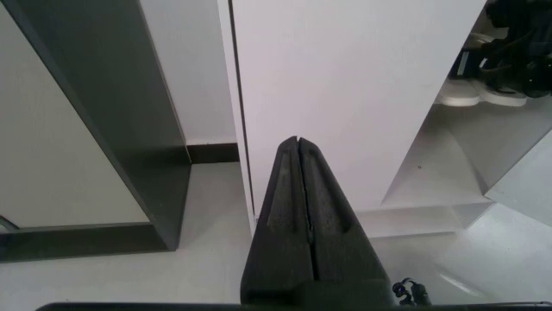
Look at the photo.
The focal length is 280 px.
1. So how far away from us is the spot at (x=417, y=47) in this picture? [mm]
Depth: 297 millimetres.
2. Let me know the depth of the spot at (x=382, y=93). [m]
Roughly 0.341 metres.
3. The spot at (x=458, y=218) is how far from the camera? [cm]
About 65.6 centimetres from the camera.
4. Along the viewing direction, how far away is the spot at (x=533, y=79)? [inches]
It's roughly 13.1 inches from the lens.
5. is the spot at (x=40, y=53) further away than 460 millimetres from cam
no
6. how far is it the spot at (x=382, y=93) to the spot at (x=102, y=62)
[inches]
I get 14.3 inches.
